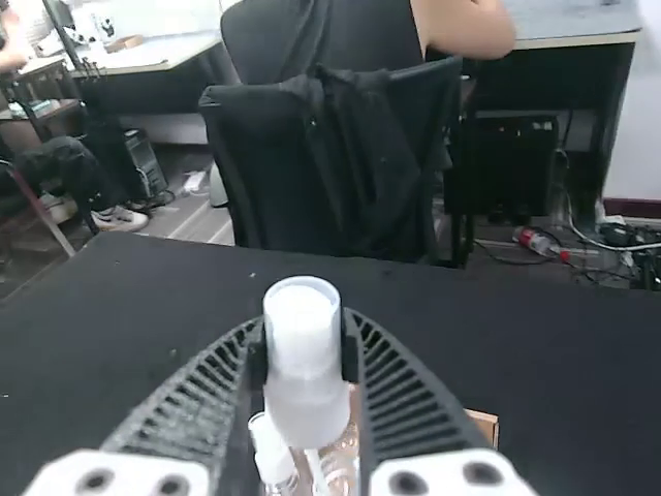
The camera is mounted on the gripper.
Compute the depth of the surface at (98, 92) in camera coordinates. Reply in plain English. 2360mm, roughly.
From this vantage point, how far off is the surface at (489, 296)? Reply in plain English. 551mm, roughly.
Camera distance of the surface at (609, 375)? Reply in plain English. Its depth is about 441mm.
